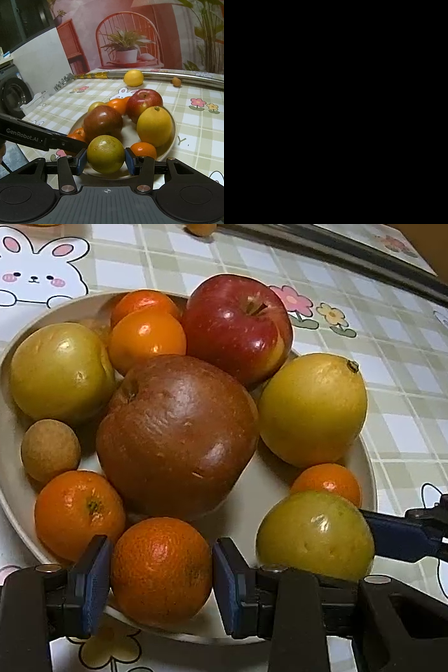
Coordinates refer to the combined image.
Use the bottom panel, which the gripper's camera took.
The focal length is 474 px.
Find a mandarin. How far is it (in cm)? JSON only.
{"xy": [161, 571], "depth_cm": 12.7}
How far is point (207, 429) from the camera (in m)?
0.152
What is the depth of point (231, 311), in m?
0.211
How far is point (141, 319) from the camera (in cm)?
19.9
